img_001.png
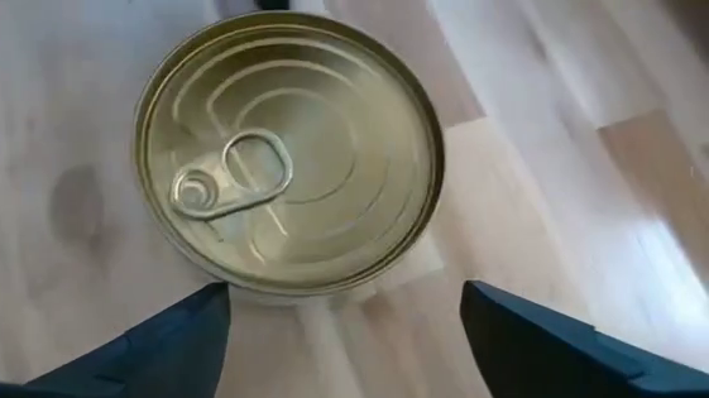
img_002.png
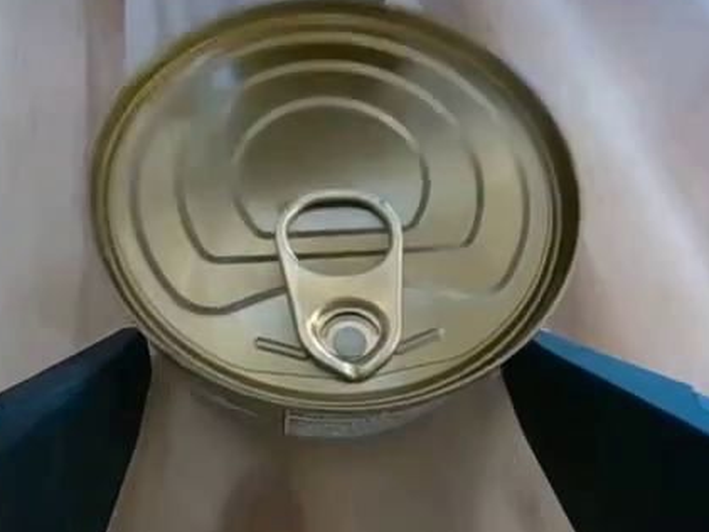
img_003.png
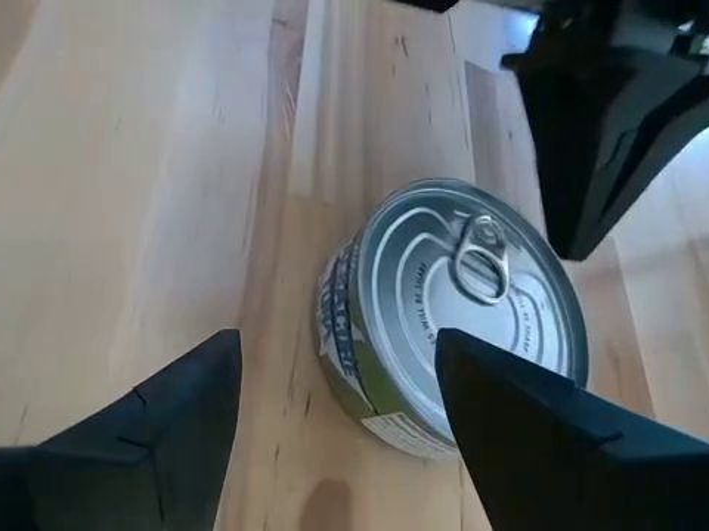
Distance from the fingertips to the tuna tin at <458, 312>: 2in.
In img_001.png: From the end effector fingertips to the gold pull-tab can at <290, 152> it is 2in.
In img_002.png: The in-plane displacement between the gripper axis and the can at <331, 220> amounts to 0in left and 1in up.
